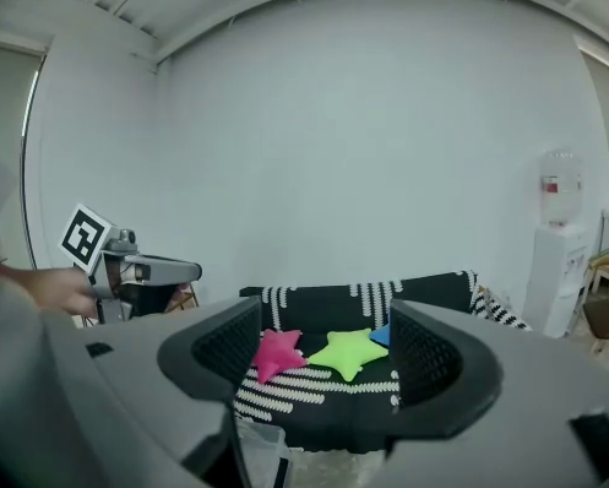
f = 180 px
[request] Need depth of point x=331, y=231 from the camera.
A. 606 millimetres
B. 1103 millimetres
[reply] B.
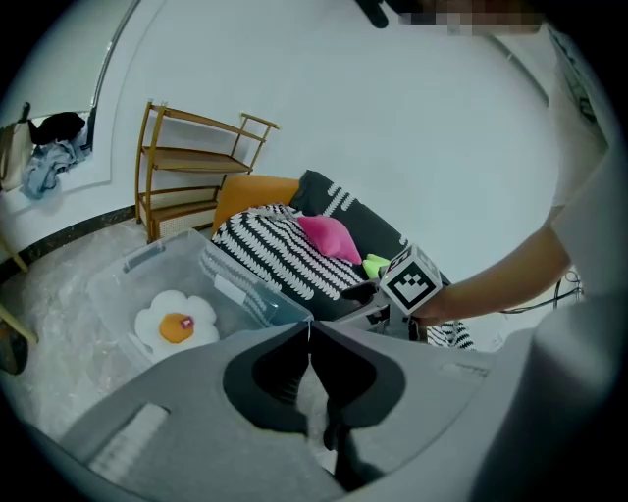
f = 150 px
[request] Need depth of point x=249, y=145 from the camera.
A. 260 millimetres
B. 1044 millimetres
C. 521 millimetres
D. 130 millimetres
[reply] B.
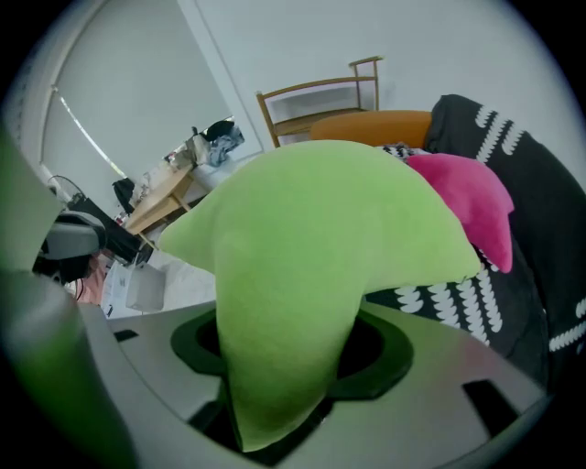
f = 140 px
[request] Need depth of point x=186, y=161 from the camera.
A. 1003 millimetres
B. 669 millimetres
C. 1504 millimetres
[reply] A.
